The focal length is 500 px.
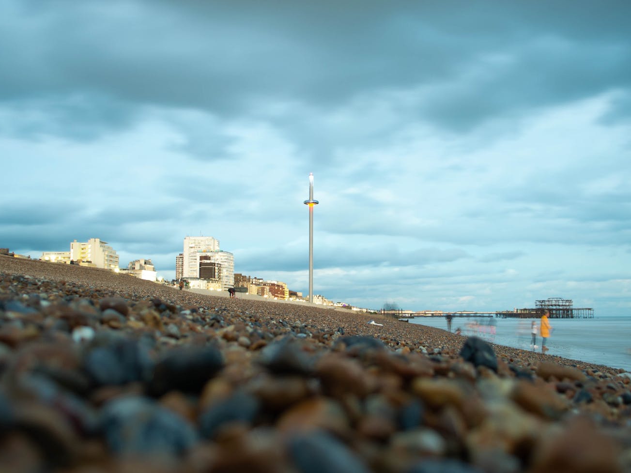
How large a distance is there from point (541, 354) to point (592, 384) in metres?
14.0

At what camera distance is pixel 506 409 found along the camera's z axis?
2.31m

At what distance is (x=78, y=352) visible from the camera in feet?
7.93

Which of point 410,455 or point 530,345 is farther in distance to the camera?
point 530,345

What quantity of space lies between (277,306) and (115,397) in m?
23.3

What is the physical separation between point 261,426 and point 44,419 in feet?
2.67

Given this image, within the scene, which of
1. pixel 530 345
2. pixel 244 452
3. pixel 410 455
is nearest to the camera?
pixel 244 452

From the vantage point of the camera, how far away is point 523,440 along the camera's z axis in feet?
6.66

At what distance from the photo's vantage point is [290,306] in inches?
1140

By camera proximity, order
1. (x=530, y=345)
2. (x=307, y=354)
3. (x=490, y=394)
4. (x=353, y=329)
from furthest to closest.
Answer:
(x=530, y=345), (x=353, y=329), (x=307, y=354), (x=490, y=394)

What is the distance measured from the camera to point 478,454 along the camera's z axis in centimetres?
195

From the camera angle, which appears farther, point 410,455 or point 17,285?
point 17,285

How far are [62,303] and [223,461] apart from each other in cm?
405

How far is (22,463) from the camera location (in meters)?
1.48

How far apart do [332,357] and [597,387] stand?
2.98 meters

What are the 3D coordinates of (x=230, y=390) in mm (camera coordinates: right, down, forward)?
(-385, 703, 2259)

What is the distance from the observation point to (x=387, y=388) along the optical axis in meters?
2.45

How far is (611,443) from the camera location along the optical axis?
5.99 feet

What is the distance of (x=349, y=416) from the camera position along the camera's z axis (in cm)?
216

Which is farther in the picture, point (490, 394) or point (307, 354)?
point (307, 354)

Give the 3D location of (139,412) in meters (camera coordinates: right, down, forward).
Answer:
(-0.67, 0.67, 1.90)

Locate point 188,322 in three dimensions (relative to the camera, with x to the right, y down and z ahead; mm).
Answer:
(-1345, 908, 5258)

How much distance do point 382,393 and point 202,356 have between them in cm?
90
